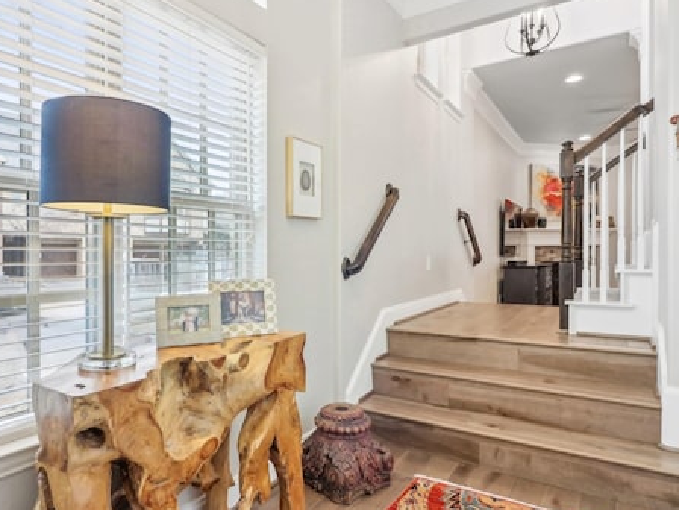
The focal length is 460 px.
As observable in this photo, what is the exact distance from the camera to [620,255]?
10.9 ft

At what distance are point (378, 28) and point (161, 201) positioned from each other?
2493 millimetres

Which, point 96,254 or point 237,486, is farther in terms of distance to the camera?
point 237,486

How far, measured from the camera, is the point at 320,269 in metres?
2.53

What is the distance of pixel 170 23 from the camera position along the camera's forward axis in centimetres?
165

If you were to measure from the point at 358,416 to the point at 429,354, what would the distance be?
1088mm

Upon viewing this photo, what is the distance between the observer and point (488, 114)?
623 cm

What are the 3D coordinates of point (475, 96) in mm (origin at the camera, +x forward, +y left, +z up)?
(5518, -1529, 1814)

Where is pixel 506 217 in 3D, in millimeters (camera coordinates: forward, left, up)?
(7360, -2526, 559)

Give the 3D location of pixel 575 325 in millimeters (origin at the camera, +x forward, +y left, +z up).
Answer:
(3217, -1545, -473)

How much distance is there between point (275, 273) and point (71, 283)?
0.96 meters

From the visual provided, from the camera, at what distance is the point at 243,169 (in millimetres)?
2038

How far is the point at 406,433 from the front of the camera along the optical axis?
2.66 m

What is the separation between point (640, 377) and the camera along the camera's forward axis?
104 inches

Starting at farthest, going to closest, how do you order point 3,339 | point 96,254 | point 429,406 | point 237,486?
point 429,406 → point 237,486 → point 96,254 → point 3,339

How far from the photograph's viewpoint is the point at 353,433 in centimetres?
220

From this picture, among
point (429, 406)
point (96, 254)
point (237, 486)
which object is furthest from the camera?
point (429, 406)

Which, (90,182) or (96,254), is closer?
(90,182)

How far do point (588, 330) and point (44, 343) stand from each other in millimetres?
3158

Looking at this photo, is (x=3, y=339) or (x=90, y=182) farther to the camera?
(x=3, y=339)

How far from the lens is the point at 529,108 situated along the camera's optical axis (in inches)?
256

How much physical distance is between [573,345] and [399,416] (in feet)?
3.63

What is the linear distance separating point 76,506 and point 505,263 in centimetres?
698
